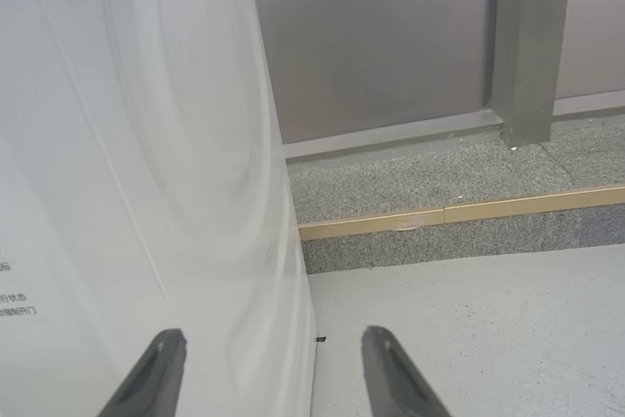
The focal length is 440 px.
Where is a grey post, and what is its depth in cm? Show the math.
Pixel: (526, 86)
Edge pixels: (494, 47), (560, 50)
Apparent span = √((560 − 494)² + (50 − 47)²) = 66 px
Actual span ≈ 12.5 cm
Depth = focal length × actual span ÷ apparent span = 440 × 12.5 ÷ 66 = 83.3 cm
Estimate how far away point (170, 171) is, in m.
0.250
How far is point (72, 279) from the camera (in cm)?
17.0
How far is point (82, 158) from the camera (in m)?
0.175
